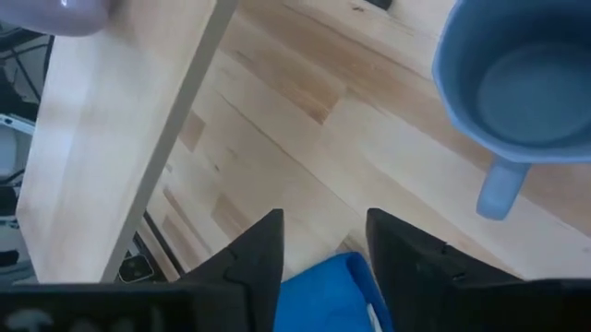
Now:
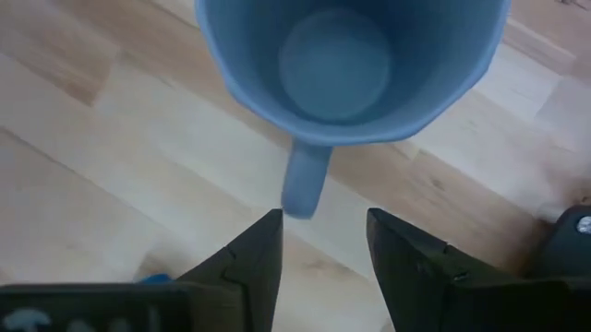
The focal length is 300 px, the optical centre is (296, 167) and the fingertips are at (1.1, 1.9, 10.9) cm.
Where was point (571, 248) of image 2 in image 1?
out of view
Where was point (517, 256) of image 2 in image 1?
out of view
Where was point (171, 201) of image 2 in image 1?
[370, 197]
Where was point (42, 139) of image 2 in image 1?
[288, 144]
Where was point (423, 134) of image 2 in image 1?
out of view
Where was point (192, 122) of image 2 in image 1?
[395, 139]
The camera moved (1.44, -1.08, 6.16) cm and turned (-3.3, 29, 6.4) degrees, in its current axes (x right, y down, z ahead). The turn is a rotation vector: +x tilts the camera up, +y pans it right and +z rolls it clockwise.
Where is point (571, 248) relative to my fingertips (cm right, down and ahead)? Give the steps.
In image 1: out of view, so can't triangulate
Estimated depth ≈ 15.6 cm
Right of the camera ≈ 14.5 cm
Down from the camera ≈ 4.3 cm
Offset = (right, down, depth) - fingertips = (14.5, 4.3, 15.6) - (1.1, 1.9, 10.9) = (13.4, 2.4, 4.7) cm
If I closed now, would that point be between the fingertips? no
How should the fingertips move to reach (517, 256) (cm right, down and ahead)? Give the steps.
In image 1: out of view, so can't triangulate
Estimated depth ≈ 17.8 cm
Right of the camera ≈ 13.3 cm
Down from the camera ≈ 5.4 cm
Offset = (right, down, depth) - fingertips = (13.3, 5.4, 17.8) - (1.1, 1.9, 10.9) = (12.2, 3.5, 6.9) cm
If I closed now, would that point be between the fingertips? no
